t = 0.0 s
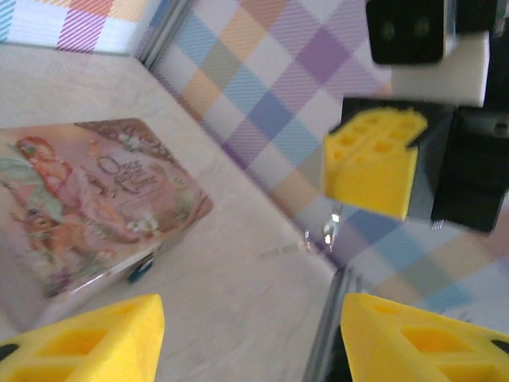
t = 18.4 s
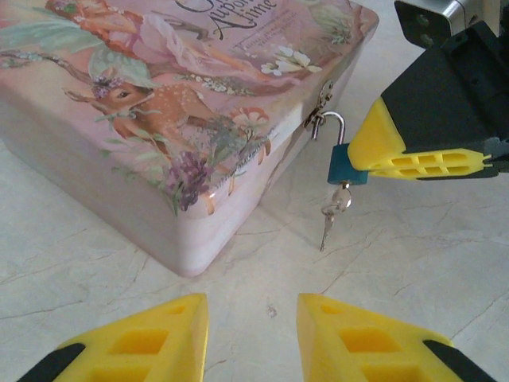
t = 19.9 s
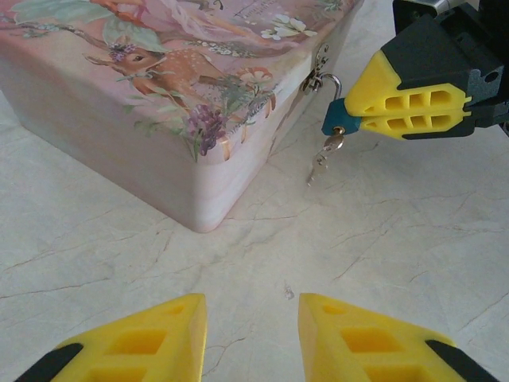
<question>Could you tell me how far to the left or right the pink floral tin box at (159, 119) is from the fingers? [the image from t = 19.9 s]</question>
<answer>Left by 4.1 centimetres</answer>
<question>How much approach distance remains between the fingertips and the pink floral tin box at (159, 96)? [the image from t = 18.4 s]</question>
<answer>8.5 centimetres</answer>
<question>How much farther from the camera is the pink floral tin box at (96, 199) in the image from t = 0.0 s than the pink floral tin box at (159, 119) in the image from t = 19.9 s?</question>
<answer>18.0 centimetres</answer>
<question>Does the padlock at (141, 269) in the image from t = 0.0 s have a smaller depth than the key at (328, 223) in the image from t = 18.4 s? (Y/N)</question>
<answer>N</answer>
